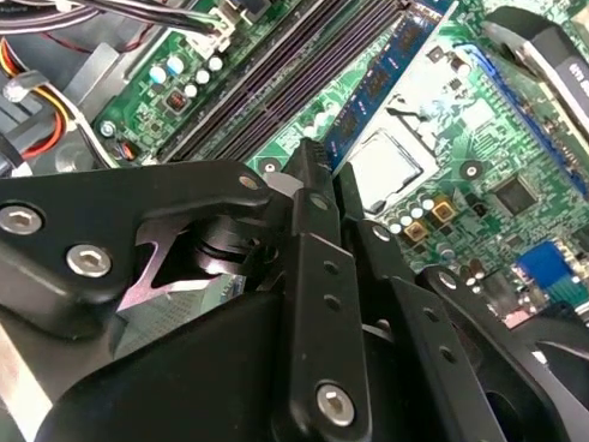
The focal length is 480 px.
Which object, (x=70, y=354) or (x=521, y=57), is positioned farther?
(x=521, y=57)

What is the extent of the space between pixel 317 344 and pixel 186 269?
1.86 inches

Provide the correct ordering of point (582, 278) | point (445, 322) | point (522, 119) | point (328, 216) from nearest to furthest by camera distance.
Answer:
point (445, 322), point (328, 216), point (522, 119), point (582, 278)

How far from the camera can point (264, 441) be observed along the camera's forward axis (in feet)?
0.21

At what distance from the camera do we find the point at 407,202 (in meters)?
0.26

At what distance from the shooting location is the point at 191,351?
0.07 metres

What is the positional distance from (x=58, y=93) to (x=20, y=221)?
17.1 cm

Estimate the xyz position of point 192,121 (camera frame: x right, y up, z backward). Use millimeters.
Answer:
(-48, 47, -222)

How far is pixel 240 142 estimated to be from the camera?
9.41 inches

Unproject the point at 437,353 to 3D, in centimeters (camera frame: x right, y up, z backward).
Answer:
(2.5, -2.4, -8.6)

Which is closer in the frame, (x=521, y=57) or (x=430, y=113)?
(x=521, y=57)

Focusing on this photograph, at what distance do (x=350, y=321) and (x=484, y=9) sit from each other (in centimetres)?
18.3

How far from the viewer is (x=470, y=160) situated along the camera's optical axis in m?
0.25

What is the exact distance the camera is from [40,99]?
211mm

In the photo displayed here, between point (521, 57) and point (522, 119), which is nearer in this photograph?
point (521, 57)

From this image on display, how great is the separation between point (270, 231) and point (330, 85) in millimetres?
132

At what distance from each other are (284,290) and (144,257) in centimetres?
3.0

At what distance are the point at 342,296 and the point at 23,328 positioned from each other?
5.3 cm

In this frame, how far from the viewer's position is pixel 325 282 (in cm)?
9.1

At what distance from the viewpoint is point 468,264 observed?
0.28 meters

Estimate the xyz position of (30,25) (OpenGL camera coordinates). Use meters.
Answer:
(-0.094, 0.069, -0.162)

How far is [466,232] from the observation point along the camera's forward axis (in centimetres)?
27.3

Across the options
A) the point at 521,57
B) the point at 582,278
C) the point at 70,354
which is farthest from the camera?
the point at 582,278
